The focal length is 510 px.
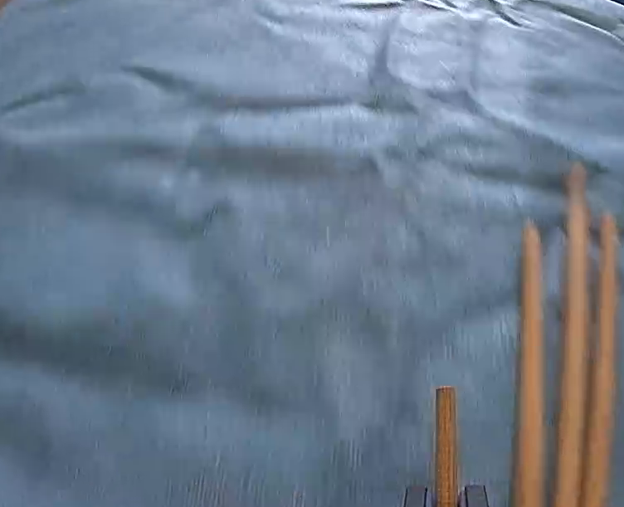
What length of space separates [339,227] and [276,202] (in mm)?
24

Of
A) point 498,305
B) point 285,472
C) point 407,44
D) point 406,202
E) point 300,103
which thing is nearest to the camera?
point 285,472

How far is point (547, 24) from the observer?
256 mm

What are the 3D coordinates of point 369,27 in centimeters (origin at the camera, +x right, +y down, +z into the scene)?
(2.2, -11.6, 24.1)

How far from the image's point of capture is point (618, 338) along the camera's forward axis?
0.145 metres

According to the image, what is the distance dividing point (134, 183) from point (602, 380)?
6.98 inches

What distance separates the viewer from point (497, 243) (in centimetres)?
16.6

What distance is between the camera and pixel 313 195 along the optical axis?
17.8 centimetres

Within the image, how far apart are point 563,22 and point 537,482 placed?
0.263 m

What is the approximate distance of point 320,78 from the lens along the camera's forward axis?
0.707 feet

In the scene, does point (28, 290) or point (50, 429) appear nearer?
point (50, 429)

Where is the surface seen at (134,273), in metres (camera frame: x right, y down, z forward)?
(-0.059, 0.004, 0.163)

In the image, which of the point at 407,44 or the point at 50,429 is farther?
the point at 407,44

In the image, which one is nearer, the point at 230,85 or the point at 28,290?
the point at 28,290

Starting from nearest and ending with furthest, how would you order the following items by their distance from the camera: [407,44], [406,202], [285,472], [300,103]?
[285,472] → [406,202] → [300,103] → [407,44]

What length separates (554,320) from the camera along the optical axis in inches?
5.87

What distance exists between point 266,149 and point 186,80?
2.50 inches

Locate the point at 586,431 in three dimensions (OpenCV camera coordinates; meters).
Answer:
(0.080, 0.051, 0.128)

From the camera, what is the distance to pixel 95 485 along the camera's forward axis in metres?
0.126

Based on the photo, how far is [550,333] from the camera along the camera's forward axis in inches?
5.78

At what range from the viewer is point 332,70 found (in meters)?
0.219

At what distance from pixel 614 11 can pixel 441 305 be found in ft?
0.900

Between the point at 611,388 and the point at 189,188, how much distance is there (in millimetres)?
159
